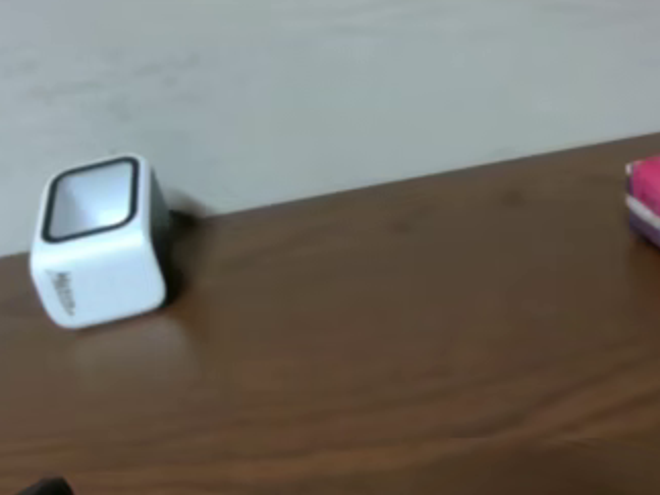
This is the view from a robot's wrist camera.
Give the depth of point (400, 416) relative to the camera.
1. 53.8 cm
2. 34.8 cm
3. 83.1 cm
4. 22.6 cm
2. 34.8 cm

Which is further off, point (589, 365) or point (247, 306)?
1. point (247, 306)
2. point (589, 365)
1. point (247, 306)

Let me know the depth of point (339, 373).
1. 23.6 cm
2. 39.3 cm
2. 39.3 cm

